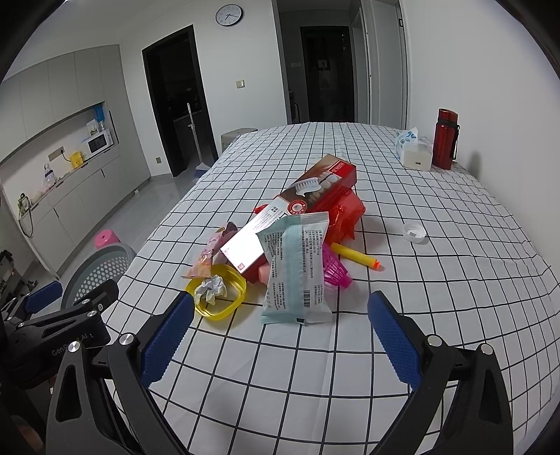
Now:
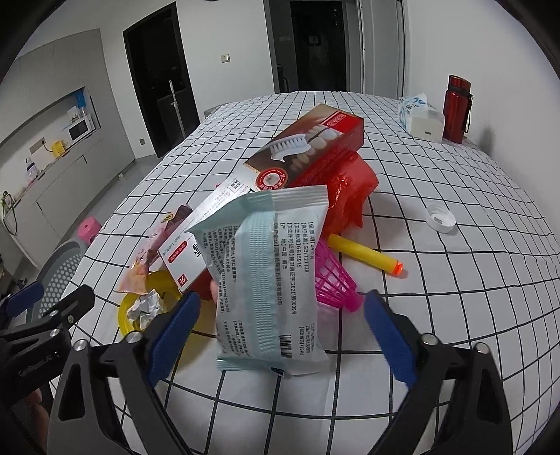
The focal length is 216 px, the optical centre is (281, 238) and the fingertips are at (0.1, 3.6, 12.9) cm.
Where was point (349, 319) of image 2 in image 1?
[344, 293]
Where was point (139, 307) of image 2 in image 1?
[206, 285]
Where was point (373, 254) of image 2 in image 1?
[361, 256]
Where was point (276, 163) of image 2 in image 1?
[299, 197]
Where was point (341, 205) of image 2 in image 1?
[338, 225]
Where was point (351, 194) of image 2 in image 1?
[346, 217]
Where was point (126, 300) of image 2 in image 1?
[192, 283]
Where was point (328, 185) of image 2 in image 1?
[330, 212]
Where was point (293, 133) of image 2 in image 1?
[309, 176]
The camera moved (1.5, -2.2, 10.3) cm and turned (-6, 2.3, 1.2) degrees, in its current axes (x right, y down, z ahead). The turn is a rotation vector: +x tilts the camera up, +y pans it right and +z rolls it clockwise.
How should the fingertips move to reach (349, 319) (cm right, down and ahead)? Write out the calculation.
Same point in image 1: (344, 293)
Lens distortion: small
Without the rotation = (344, 293) rotated by (6, -2.3, -1.2) degrees = (334, 268)
Shift in y = 268 - 319 = -51 px
Pixels from centre = 268 - 238 = 30 px
Depth = (focal length · move down - pixels from centre · move ahead) / shift = (216 · (-2.2) - 30 · 10.3) / (-51) = (-475.2 - 309) / (-51) = -784.2 / (-51) = 15.4 cm
Right of the camera ≈ 5.4 cm
Down from the camera ≈ 6.3 cm
Offset = (right, down, depth) - fingertips = (5.4, 6.3, 15.4) - (0.1, 3.6, 12.9) = (5.3, 2.7, 2.5) cm
Is that point where the fingertips would close? no
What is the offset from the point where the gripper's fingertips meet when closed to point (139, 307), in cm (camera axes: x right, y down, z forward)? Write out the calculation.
Same point in image 1: (206, 285)
Lens distortion: too large to triangulate
Estimated depth ≈ 13.5 cm
Right of the camera ≈ -11.1 cm
Down from the camera ≈ 5.3 cm
Offset = (right, down, depth) - fingertips = (-11.1, 5.3, 13.5) - (0.1, 3.6, 12.9) = (-11.2, 1.7, 0.6) cm
Is that point where the fingertips would close? no
